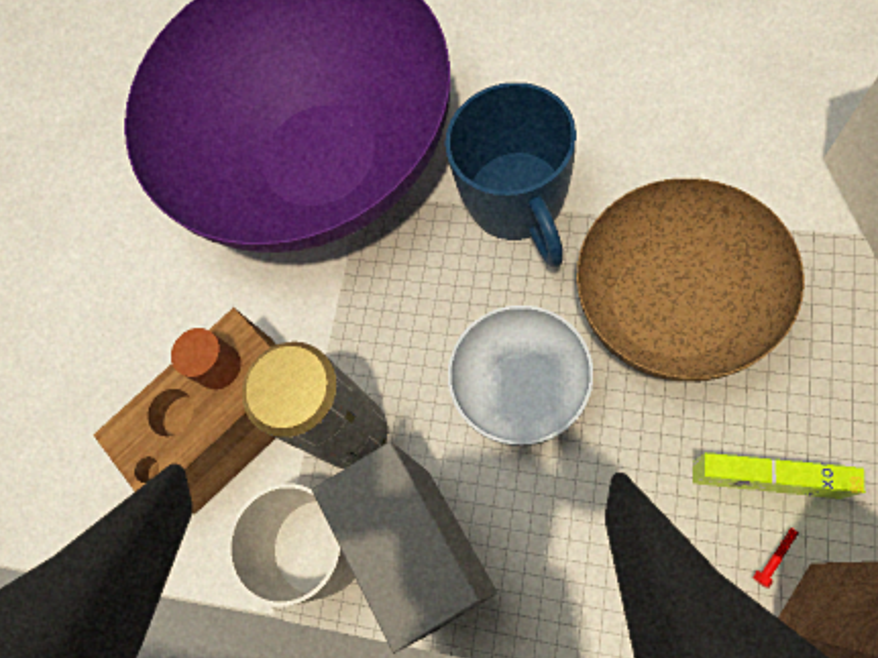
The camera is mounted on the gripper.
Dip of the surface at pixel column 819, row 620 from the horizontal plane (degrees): 90°
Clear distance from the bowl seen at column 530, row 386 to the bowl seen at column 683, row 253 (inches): 0.3 inches
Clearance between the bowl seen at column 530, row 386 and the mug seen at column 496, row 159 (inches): 1.2 inches
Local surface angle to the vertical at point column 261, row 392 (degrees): 90°
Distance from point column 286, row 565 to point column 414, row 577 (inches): 6.5 inches
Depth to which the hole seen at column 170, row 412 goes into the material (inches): 0.8 inches
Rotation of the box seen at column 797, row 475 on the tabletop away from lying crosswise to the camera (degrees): 7°
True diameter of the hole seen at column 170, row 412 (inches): 1.3 inches
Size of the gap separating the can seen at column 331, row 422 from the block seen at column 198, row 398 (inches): 0.4 inches
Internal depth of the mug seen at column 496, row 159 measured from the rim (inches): 2.8 inches
